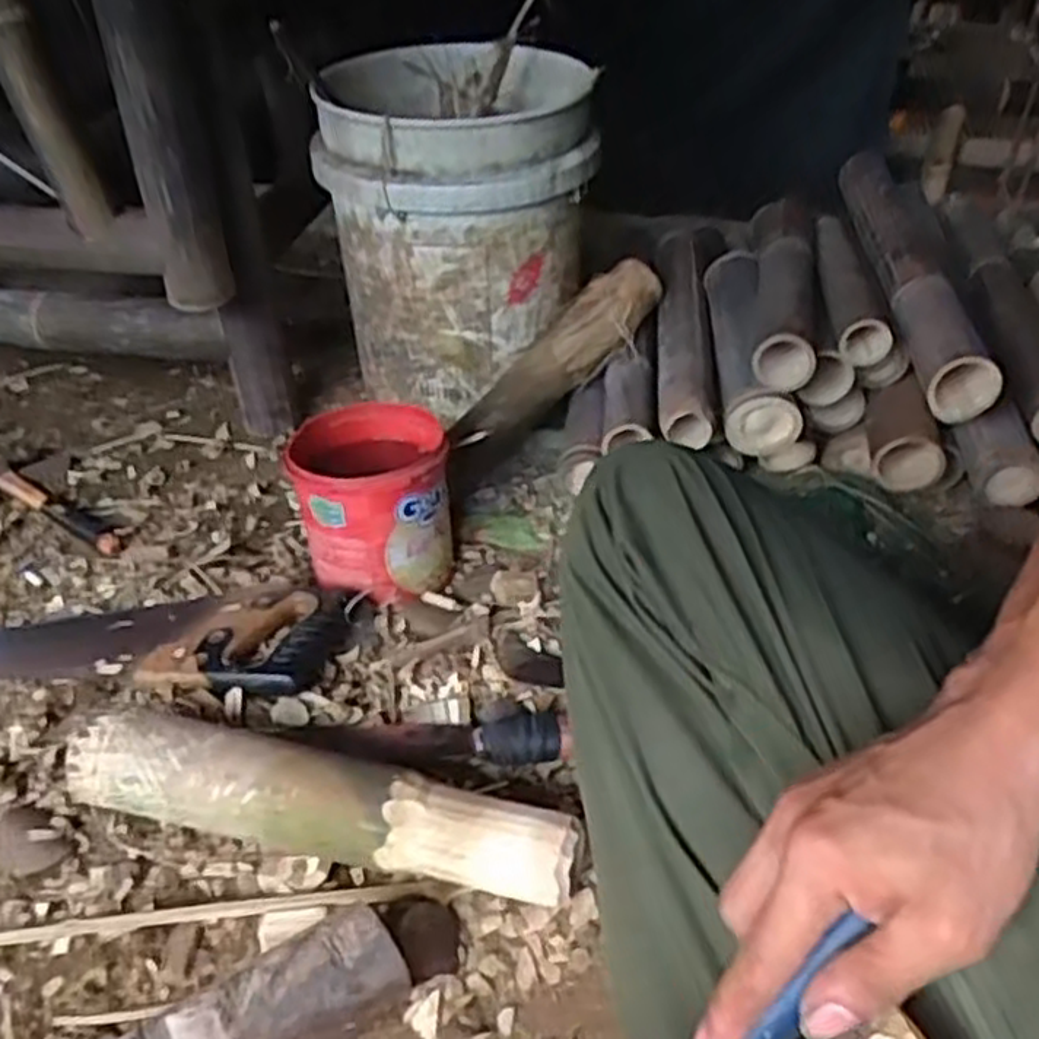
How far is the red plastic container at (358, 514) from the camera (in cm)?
89.9
